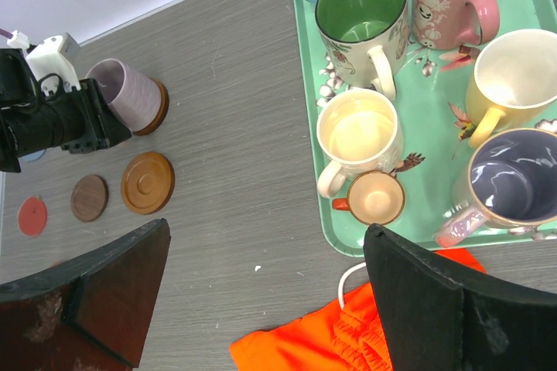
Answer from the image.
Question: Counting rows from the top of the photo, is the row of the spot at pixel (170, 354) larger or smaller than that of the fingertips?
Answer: Larger

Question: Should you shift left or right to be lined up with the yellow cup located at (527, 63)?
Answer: Right

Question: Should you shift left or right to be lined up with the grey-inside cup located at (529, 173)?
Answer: Right

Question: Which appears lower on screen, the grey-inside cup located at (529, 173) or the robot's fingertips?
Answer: The robot's fingertips

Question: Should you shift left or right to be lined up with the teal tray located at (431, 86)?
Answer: Right

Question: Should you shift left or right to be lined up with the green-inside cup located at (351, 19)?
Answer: Right

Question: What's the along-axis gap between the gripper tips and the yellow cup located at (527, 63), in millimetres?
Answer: About 234 mm

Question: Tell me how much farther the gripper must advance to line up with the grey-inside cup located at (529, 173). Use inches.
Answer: About 6.2 in

